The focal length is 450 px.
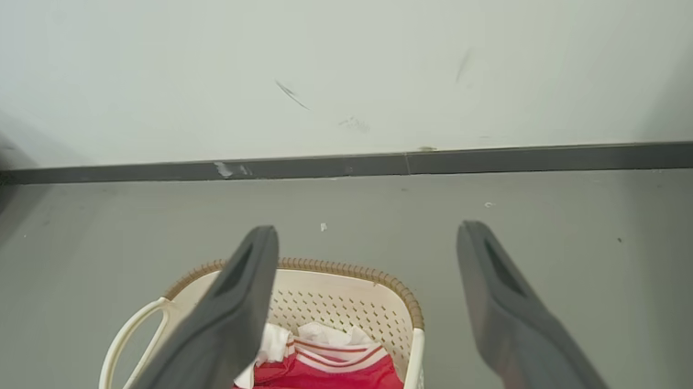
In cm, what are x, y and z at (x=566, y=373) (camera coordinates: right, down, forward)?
(3.3, 2.7, 6.6)

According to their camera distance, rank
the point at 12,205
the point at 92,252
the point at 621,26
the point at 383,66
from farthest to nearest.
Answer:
the point at 12,205 > the point at 92,252 > the point at 383,66 > the point at 621,26

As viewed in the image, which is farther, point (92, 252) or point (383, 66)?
point (92, 252)

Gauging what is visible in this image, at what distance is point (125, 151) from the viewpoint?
87.6 cm

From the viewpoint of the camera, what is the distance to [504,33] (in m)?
0.528

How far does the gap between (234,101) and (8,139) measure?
23.61 inches

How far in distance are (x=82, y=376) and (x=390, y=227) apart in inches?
19.28

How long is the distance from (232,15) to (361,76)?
0.186 m

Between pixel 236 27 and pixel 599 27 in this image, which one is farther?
pixel 236 27

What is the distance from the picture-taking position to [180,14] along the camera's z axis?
614 millimetres

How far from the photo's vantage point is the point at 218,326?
0.259ft

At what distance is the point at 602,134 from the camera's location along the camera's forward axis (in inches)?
23.37

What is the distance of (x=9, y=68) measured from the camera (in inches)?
30.74

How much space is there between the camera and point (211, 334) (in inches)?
3.03

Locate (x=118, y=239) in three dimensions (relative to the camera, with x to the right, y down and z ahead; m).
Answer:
(-0.415, 0.081, 0.813)

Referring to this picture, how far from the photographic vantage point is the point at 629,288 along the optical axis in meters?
0.506

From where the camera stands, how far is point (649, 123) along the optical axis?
1.853 ft

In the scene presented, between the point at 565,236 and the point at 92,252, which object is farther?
the point at 92,252

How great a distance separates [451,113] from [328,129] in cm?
18.8

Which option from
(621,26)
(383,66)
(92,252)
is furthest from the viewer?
(92,252)

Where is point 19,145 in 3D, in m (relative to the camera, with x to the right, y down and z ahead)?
(-0.702, -0.107, 0.956)

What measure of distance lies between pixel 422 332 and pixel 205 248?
1.547 ft

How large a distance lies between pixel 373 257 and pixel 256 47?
332 mm
